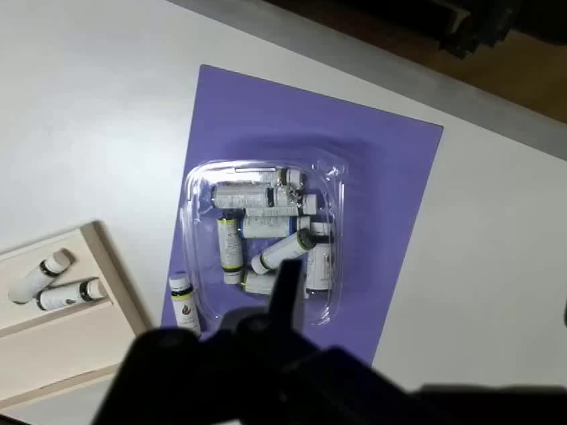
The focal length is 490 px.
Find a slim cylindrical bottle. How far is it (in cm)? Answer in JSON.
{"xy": [228, 228], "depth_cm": 52.9}
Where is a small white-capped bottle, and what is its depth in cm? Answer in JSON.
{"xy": [25, 287], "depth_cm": 56.3}
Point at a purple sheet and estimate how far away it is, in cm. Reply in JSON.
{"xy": [258, 116], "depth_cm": 51.7}
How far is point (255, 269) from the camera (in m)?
0.554
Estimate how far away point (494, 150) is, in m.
0.521
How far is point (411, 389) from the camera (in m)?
0.611
